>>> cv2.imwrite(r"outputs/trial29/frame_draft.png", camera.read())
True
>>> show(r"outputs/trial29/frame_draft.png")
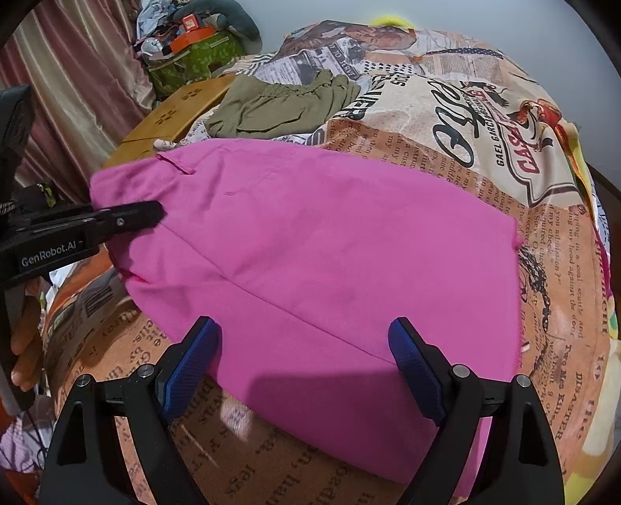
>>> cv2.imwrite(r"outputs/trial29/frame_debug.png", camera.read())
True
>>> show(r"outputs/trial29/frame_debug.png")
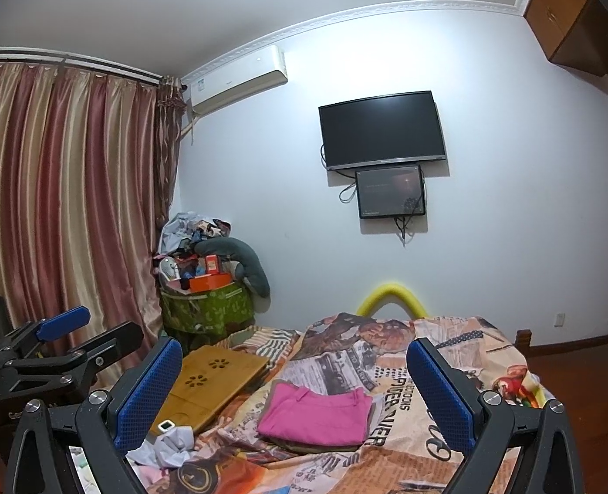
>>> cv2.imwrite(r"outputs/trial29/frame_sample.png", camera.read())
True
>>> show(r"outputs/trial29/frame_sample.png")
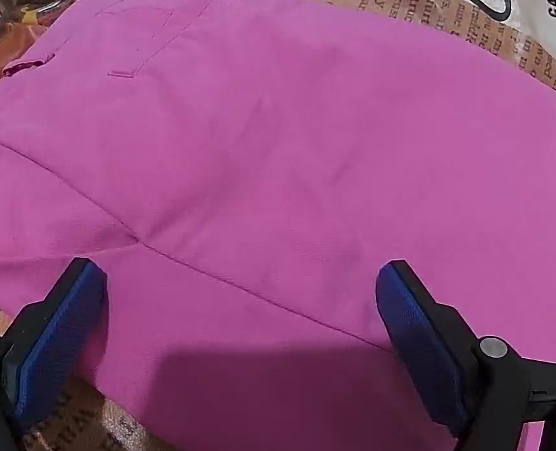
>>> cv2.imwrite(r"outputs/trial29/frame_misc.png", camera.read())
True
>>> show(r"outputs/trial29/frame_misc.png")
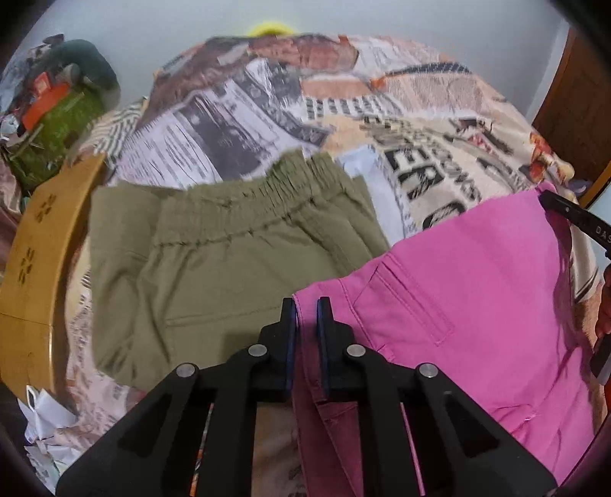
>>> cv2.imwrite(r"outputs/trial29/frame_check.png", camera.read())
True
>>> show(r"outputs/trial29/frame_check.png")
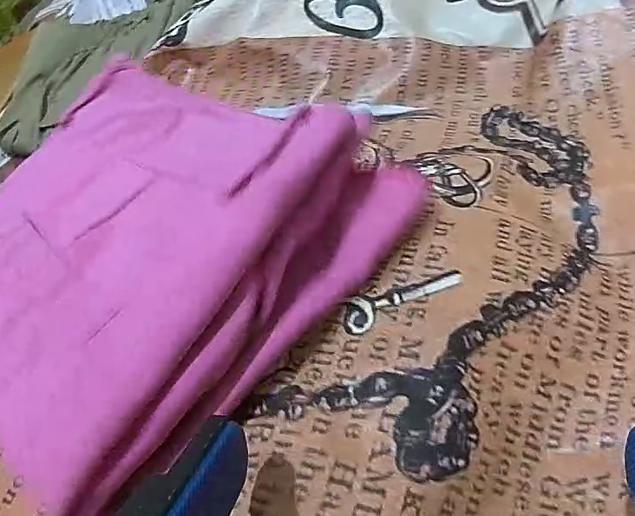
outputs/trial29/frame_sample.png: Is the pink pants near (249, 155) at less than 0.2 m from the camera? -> yep
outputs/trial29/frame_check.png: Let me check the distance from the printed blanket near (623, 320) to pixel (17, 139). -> 0.557 m
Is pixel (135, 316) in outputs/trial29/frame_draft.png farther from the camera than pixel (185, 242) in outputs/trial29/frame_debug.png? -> nope
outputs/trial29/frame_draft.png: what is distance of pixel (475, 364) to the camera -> 0.090 m
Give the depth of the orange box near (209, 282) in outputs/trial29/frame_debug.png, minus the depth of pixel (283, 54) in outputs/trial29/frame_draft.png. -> 1.074 m
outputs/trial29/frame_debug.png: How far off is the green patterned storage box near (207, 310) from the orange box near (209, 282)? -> 0.191 m
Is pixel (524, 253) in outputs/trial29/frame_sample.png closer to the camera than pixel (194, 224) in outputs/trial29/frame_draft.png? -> yep
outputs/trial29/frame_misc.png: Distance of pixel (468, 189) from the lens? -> 0.159 m
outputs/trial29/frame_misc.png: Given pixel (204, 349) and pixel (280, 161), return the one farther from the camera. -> pixel (280, 161)
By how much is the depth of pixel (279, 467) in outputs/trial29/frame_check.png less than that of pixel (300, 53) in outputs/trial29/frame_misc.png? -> 0.185 m
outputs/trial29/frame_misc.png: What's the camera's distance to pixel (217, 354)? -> 0.141 m
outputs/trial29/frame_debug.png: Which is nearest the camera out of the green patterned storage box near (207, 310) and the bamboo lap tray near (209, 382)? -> the bamboo lap tray
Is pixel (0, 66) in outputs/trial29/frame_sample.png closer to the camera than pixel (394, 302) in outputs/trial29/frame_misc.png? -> nope
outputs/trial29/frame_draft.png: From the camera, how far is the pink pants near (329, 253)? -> 0.139 m
